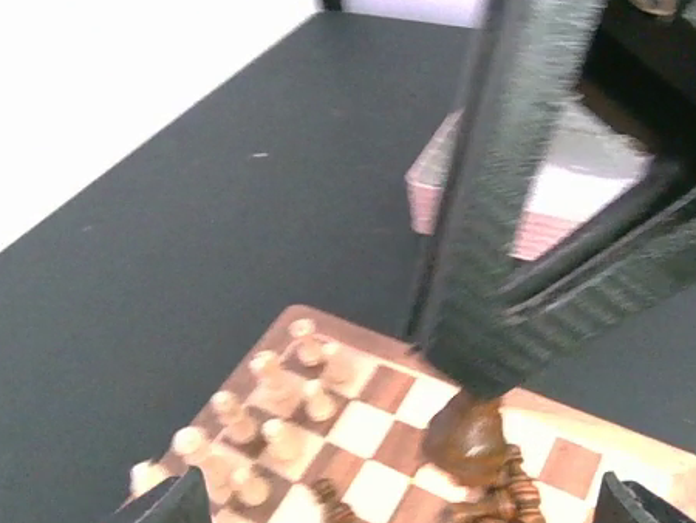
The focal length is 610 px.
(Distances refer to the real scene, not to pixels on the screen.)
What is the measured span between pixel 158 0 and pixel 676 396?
64.7 cm

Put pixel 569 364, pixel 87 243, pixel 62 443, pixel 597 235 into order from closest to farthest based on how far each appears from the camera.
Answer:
pixel 597 235, pixel 569 364, pixel 62 443, pixel 87 243

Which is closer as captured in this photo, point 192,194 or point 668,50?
point 668,50

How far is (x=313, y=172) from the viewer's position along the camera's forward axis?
596 mm

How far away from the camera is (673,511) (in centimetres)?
7.3

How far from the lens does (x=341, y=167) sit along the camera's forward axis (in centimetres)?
59.4

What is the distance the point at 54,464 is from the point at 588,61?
42.0 centimetres

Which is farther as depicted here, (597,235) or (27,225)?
(27,225)

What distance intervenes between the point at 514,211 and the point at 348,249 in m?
0.419

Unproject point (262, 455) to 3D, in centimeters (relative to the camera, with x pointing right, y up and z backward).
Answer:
(-5.0, -11.5, -35.7)

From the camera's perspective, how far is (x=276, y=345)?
0.416 meters

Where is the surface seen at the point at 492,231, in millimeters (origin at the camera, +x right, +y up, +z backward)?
(22, 5, -91)

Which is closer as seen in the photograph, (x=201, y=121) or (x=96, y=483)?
(x=96, y=483)

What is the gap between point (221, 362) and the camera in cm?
44.5

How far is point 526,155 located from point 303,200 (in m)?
0.486

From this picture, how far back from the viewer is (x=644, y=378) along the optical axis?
14.56 inches

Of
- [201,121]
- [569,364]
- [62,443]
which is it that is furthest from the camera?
[201,121]

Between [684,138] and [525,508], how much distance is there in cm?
23.3

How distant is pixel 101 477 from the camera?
396mm

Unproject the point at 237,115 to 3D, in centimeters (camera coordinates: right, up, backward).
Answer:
(-12.2, 16.2, -70.3)

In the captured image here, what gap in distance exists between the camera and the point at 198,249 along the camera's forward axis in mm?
543

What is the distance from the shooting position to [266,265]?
511mm

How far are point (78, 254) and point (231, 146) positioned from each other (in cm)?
18.9
